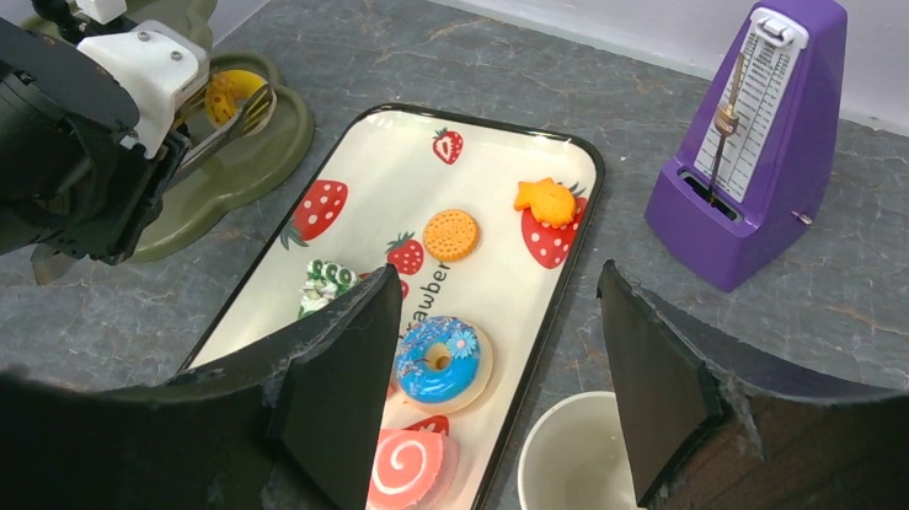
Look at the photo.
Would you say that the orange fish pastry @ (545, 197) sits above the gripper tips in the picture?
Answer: yes
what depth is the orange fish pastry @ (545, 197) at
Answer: 0.445 m
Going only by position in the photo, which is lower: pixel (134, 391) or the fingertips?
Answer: pixel (134, 391)
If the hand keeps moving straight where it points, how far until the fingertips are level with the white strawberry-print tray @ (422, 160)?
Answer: 0.284 m
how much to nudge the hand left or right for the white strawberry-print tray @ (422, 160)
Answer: left 0.078 m
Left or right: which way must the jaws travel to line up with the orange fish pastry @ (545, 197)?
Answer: right
